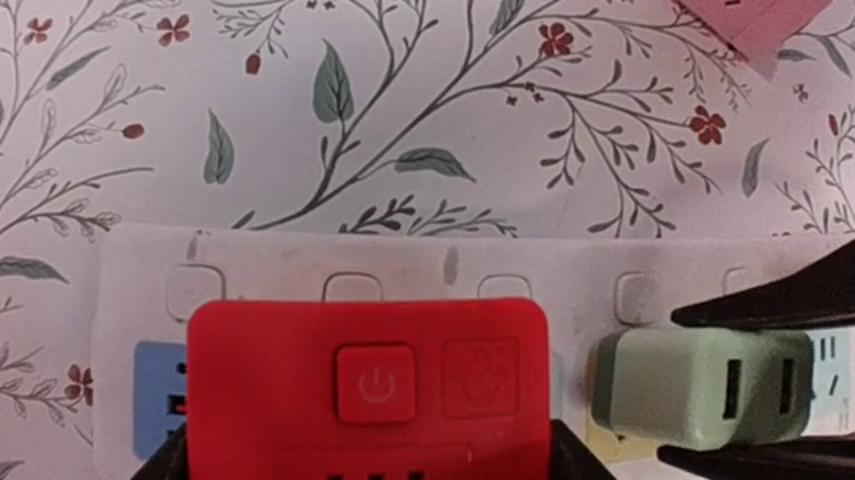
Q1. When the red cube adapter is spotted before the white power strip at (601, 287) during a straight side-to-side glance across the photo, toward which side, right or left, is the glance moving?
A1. Right.

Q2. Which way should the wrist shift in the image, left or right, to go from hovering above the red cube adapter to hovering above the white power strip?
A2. Right.

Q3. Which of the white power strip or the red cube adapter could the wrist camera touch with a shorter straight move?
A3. The red cube adapter.

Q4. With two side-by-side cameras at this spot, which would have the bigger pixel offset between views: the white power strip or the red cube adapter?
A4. The red cube adapter.

